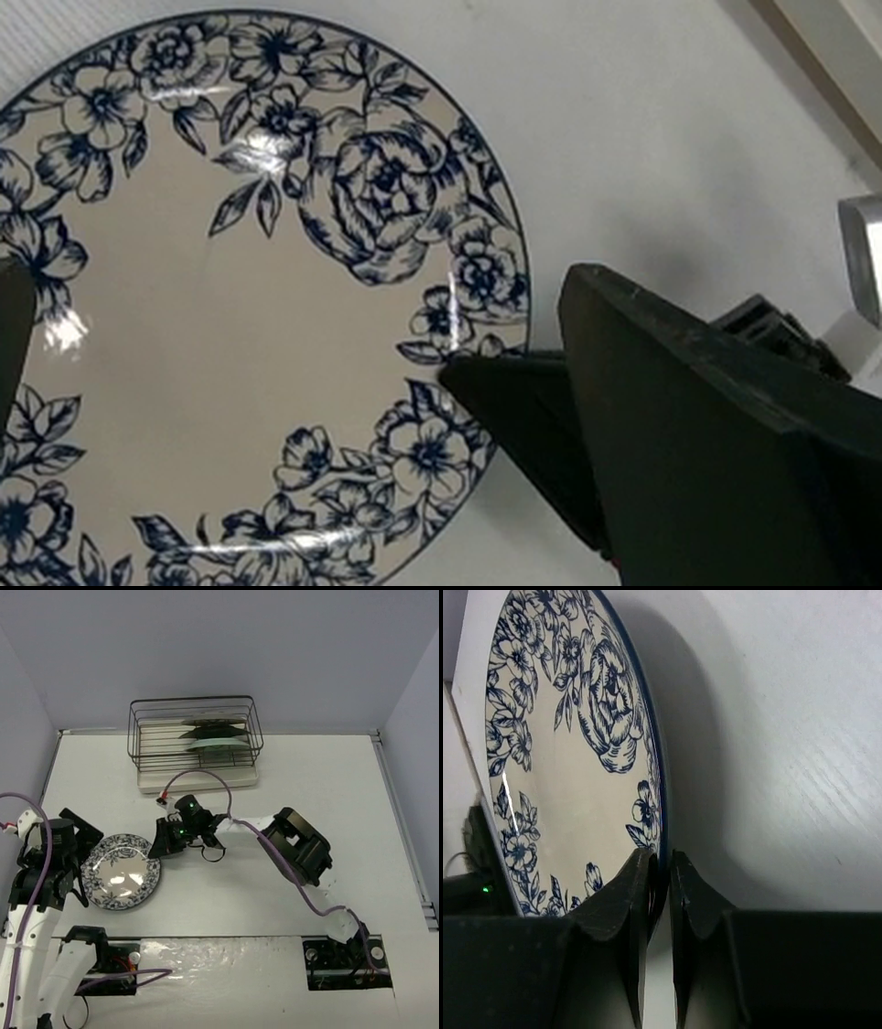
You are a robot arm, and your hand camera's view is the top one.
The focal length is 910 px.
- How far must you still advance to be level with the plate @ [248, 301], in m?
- 0.088 m or so.
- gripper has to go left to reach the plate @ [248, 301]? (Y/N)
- Y
